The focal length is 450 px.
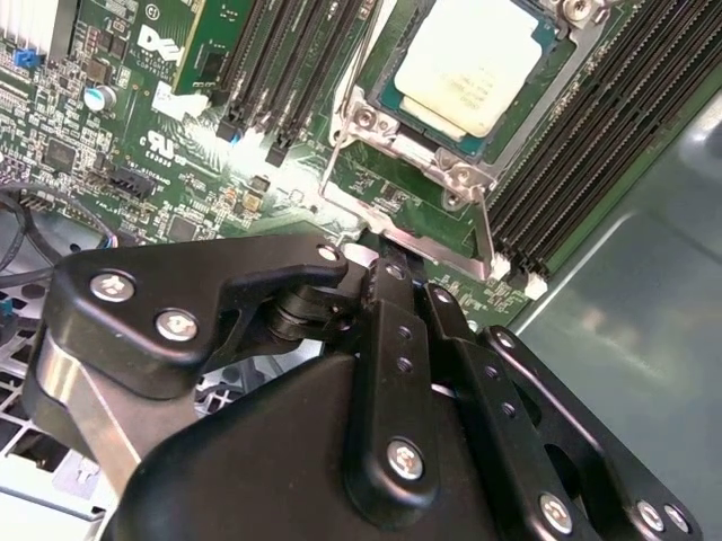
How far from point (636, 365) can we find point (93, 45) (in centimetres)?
23.0

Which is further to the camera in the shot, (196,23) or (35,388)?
(196,23)

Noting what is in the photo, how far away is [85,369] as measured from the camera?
2.58 inches

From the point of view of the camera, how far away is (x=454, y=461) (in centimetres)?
7.5

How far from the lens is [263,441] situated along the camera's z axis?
61 millimetres

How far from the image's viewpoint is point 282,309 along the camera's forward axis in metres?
0.109

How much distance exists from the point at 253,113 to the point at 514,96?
0.328 feet

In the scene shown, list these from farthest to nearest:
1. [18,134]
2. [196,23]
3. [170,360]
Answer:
[18,134] > [196,23] > [170,360]

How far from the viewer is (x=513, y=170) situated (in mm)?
188

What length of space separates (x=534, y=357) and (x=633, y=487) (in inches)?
1.58

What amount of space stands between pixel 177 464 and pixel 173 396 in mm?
17

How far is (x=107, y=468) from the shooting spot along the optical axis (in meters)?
0.063

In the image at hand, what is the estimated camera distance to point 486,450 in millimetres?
77

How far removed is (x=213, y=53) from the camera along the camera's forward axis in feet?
0.497

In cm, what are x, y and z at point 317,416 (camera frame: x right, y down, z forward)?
(-0.6, 2.3, 7.0)

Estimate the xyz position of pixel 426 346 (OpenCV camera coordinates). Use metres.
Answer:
(0.014, 0.016, 0.094)

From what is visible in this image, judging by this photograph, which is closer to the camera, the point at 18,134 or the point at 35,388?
the point at 35,388
